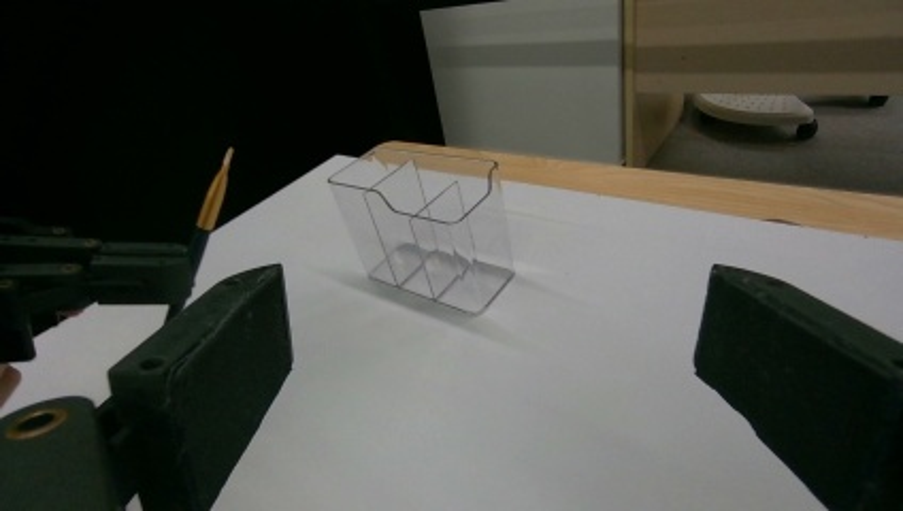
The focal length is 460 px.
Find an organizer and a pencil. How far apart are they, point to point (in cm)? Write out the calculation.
Organizer: at (418, 184), depth ≈ 38.0 cm
Pencil: at (207, 216), depth ≈ 22.5 cm
Gap across the image ≈ 10.0 cm
Depth gap = 38.0 − 22.5 = 15.5 cm
Straight-line distance = √(gap across the image² + depth gap²) = √(10.0² + 15.5²) = 18.4 cm
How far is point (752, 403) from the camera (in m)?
0.082
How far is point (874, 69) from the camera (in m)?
1.065
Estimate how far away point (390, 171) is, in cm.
38.4
